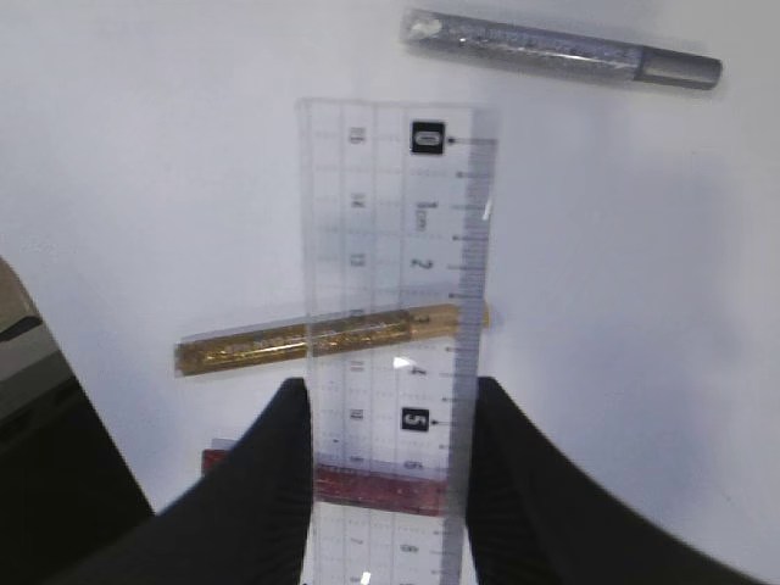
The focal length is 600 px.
(1) Distance of the red pen at <367, 484> from the lens?
Solution: Around 11.8 centimetres.
(2) Who's farther from the camera here, the gold pen at <328, 336> or the silver pen at <560, 49>?
Solution: The farther one is the silver pen.
(3) I'd like the real length of the silver pen at <560, 49>, please.
Solution: 13.0 centimetres or so.
